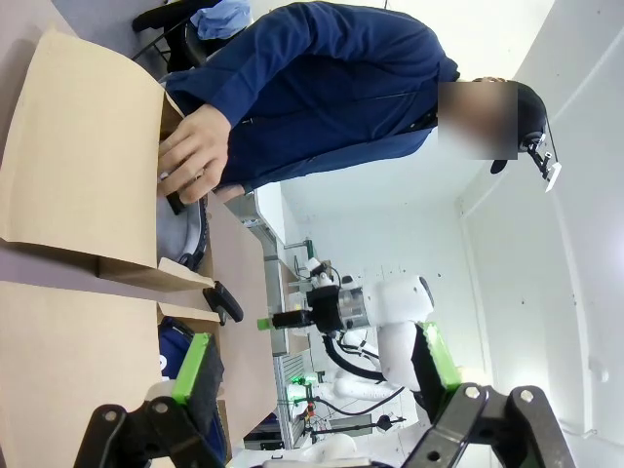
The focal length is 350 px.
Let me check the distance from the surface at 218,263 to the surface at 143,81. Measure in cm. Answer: Approx. 49 cm
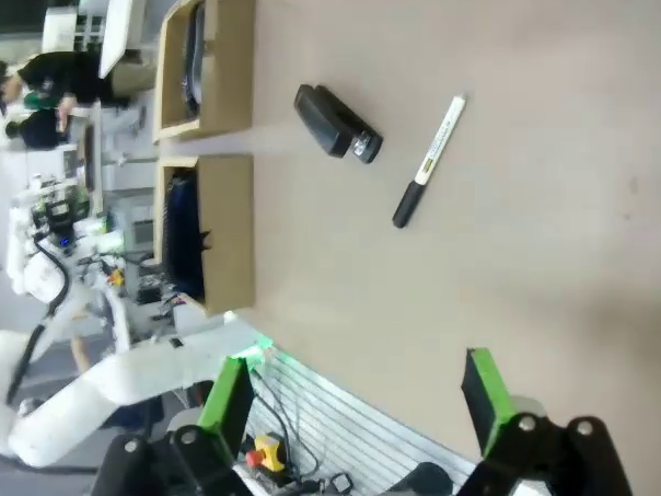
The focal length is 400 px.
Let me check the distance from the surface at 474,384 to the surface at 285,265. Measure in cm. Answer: Approx. 44 cm
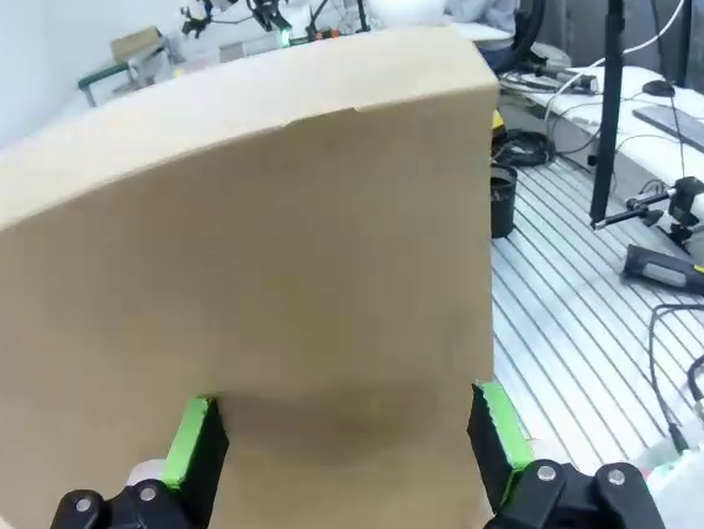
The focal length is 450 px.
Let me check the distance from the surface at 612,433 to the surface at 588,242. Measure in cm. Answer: Approx. 36 cm
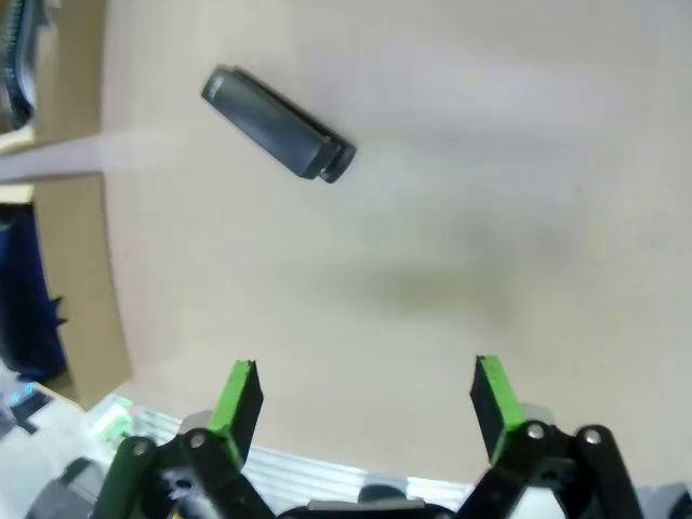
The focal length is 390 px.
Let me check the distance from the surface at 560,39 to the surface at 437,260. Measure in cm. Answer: Approx. 19 cm
